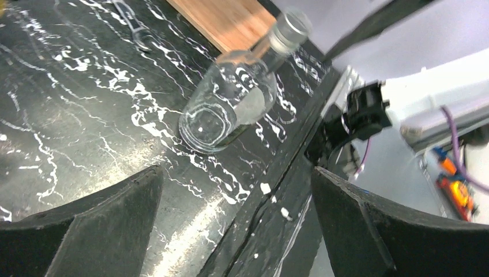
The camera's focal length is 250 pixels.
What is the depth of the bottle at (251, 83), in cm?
29.9
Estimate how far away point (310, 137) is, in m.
0.54
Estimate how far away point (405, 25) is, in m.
0.60
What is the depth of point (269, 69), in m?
0.28
